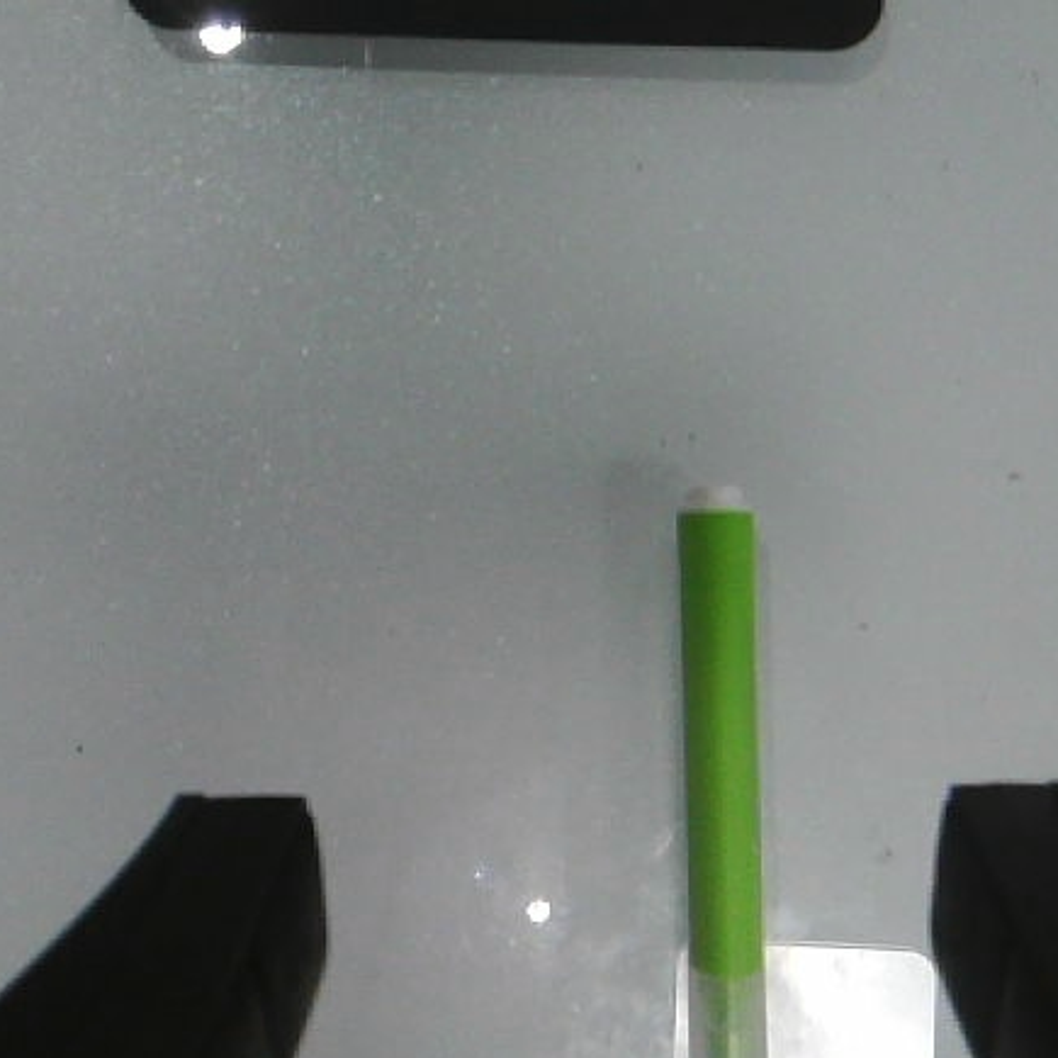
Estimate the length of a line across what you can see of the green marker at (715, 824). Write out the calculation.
Actual size ≈ 1.4 cm
Edges: (689, 825), (759, 823)
Apparent size = √((759 - 689)² + (825 - 823)²) = 70 px
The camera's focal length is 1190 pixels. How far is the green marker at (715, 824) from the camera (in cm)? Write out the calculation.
Depth = focal length × actual size / apparent size = 1190 × 1.4 / 70 = 23.8 cm
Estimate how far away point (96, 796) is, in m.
0.253
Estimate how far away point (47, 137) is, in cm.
25.9
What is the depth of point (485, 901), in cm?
25.3
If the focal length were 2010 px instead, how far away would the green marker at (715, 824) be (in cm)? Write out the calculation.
Depth = focal length × actual size / apparent size = 2010 × 1.4 / 70 = 40.2 cm
